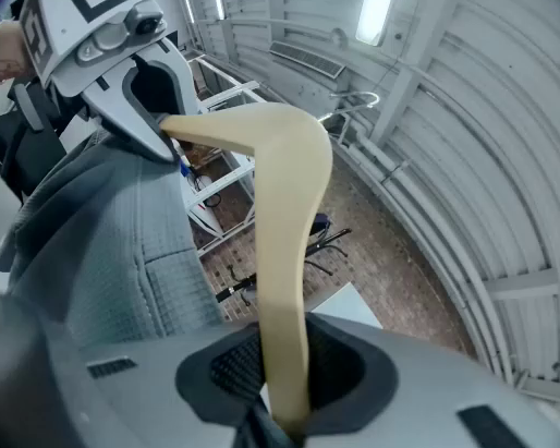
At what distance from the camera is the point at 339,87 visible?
1.31m

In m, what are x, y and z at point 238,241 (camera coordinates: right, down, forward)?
(-0.377, 0.155, 1.452)

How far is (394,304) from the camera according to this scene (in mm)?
1183

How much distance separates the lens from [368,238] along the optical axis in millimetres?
1408

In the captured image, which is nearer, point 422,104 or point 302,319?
point 302,319

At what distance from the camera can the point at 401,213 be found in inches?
50.63

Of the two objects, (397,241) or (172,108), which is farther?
(397,241)

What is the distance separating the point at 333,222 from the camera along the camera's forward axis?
1477 mm

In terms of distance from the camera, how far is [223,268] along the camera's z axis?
4.446 feet

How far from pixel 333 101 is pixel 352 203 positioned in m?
1.04

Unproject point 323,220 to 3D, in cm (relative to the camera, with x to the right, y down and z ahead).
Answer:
(26.2, -2.1, 98.0)

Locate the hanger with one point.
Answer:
(284,245)

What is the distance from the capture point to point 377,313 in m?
1.18

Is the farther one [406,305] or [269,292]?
[406,305]

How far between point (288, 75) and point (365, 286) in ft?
8.15

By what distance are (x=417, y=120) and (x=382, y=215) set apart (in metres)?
0.95

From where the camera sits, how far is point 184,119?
4.68 inches
